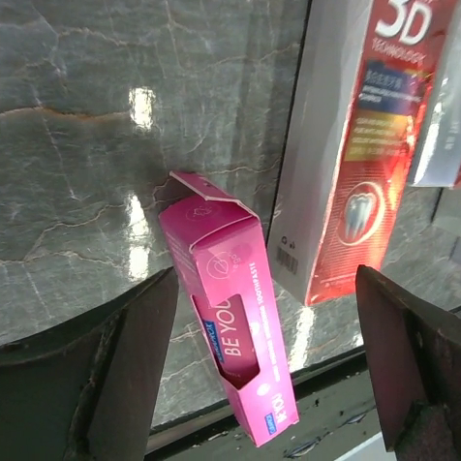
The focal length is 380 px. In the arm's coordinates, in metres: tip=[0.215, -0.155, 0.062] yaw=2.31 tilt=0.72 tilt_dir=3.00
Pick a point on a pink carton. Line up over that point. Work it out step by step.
Pink carton: pixel (213, 233)
Spot straight below the gripper: (243, 259)
Gap right in the picture ≈ -0.012 m
Gap up in the picture ≈ 0.014 m
Picture right, in the arm's axes = (cos(yaw), sin(yaw)) = (cos(2.31), sin(2.31)) = (-0.674, 0.739)
Picture up, in the arm's axes = (-sin(yaw), cos(yaw)) = (-0.739, -0.674)
Move = gap right * picture right + gap up * picture up = -0.012 * (-0.674, 0.739) + 0.014 * (-0.739, -0.674) = (-0.002, -0.018) m
New position = tip + move = (0.215, -0.155) + (-0.002, -0.018) = (0.213, -0.173) m
Distance to move = sqrt((-0.002)^2 + (-0.018)^2) = 0.018 m
Lined up before moving (within 0.02 m)? 0.018 < 0.02, so yes
